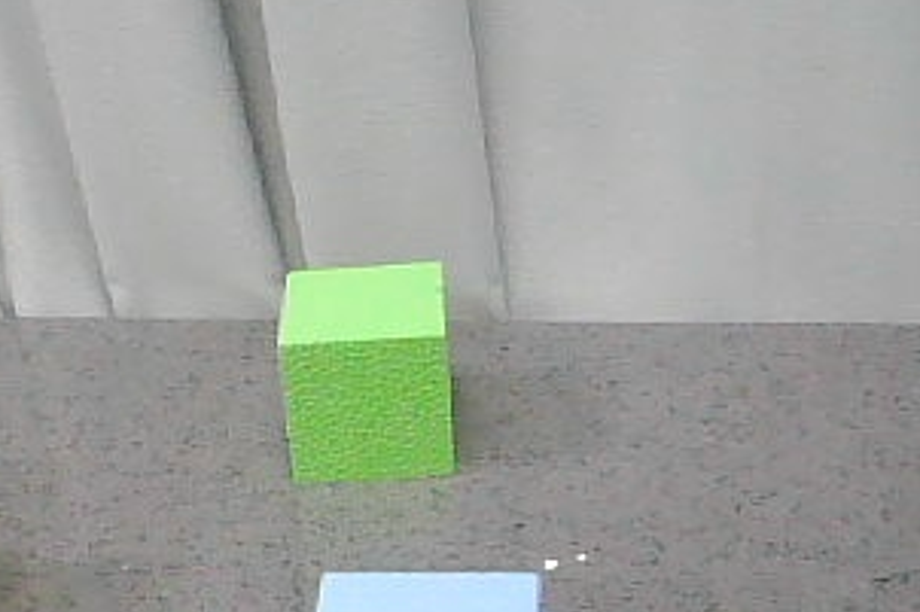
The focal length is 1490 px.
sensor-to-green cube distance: 52.7 cm.
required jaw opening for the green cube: 6.0 cm.
